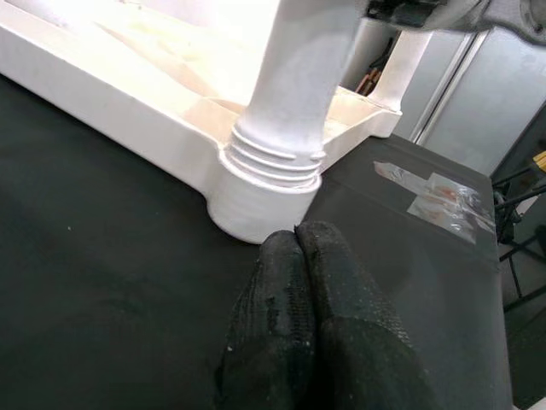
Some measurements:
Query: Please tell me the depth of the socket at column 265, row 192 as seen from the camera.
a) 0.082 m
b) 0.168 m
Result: b
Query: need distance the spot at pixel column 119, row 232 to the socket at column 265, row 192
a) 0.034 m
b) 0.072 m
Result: b
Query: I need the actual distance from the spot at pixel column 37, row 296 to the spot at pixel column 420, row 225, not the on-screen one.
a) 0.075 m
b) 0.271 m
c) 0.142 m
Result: b
